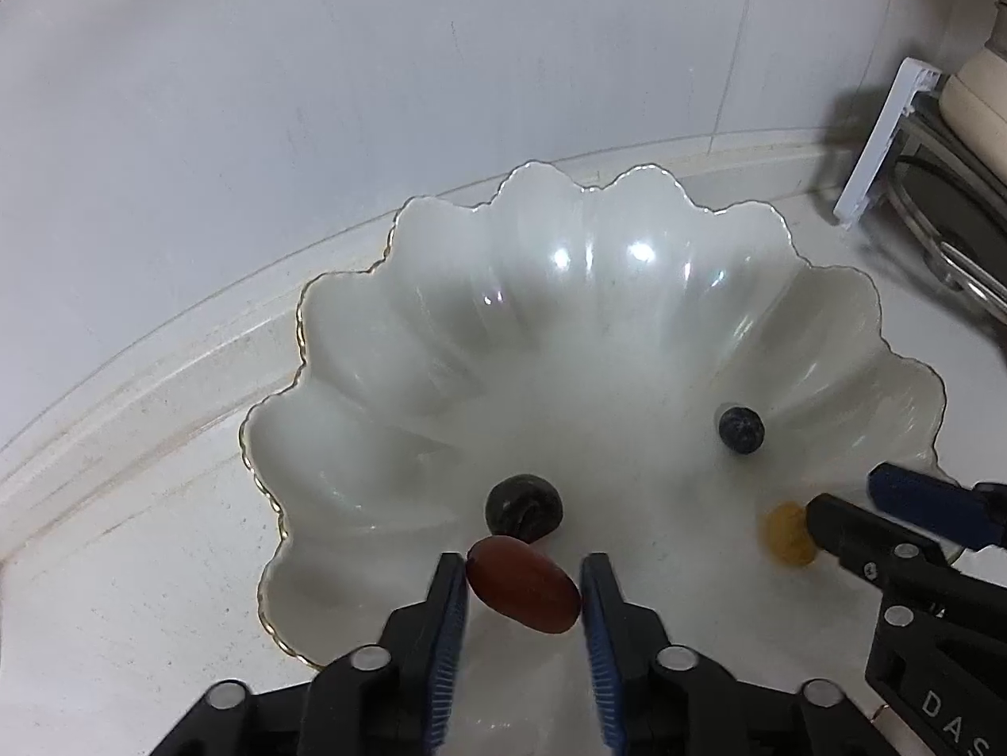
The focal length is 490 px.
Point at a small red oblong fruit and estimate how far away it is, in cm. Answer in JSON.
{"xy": [513, 579], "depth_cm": 11.5}
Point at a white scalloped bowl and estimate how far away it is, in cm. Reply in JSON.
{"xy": [566, 332], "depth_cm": 24.3}
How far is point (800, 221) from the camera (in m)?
0.321
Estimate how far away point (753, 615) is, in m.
0.183
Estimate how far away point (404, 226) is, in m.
0.198
